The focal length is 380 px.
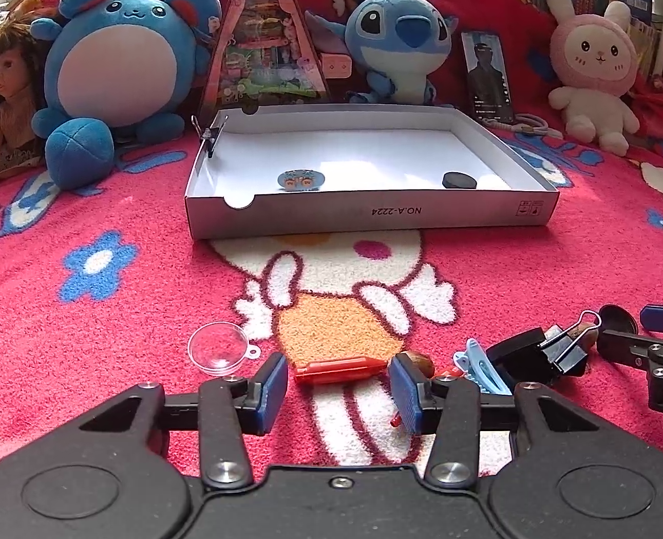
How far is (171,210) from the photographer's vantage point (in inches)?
11.68

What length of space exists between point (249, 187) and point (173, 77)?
8.35 inches

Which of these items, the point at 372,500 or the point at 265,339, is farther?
the point at 265,339

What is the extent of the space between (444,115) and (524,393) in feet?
1.47

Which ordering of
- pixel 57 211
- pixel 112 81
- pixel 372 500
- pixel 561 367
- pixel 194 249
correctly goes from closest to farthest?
pixel 372 500 < pixel 561 367 < pixel 194 249 < pixel 57 211 < pixel 112 81

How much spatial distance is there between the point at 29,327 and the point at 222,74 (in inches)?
14.83

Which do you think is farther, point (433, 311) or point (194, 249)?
point (194, 249)

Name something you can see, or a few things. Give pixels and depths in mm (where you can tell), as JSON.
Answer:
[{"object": "clear plastic dome", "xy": [219, 347]}, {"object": "black binder clip", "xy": [562, 347], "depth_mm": 180}, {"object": "brown nut", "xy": [423, 362]}, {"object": "light-blue hair clip", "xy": [480, 371], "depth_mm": 175}, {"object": "small printed badge", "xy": [300, 180], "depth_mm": 318}, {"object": "doll", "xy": [4, 98]}]

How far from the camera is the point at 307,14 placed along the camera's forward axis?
46.2 cm

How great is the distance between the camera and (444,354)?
197mm

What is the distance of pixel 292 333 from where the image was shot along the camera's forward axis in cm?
20.4

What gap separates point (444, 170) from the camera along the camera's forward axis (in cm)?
37.5

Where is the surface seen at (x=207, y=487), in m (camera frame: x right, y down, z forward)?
(-0.022, 0.038, 0.056)

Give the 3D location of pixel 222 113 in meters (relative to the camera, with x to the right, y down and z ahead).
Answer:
(-0.130, -0.185, 0.416)

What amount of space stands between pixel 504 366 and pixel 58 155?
411mm

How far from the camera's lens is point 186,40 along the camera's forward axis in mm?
390

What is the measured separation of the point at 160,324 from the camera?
0.669ft

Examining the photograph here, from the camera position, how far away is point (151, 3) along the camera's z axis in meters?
0.35
